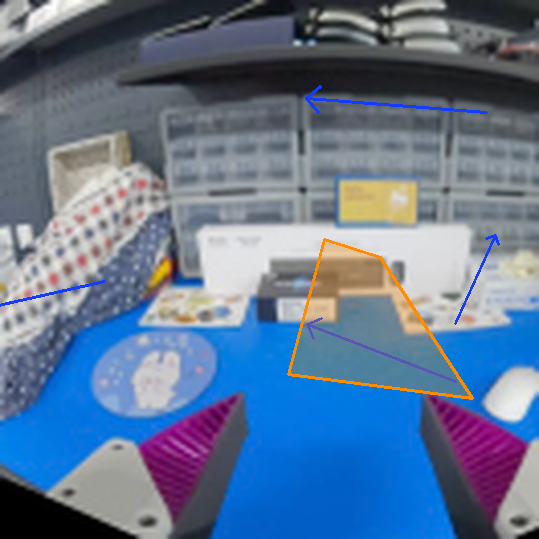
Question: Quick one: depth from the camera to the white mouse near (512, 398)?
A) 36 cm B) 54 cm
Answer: A

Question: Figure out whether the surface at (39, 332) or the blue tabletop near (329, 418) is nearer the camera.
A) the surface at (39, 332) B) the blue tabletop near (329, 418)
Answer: B

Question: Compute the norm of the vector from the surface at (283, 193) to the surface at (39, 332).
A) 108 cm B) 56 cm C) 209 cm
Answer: B

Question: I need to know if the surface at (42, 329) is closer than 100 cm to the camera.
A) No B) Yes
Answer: B

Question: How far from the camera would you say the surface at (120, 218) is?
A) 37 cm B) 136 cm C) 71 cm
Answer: C

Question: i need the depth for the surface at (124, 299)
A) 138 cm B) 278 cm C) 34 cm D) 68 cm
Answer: D

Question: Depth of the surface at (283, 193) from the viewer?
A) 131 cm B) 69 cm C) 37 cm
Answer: B

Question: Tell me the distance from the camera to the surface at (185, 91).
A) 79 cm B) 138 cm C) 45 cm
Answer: A

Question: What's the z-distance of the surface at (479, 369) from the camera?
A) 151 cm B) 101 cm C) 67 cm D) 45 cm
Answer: D

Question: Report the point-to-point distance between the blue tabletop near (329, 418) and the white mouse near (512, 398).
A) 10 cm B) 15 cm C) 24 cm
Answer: C

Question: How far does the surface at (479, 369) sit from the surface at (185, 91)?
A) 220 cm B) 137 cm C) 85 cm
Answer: C

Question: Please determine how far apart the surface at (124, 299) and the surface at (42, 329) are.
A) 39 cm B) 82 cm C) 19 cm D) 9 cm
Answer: C

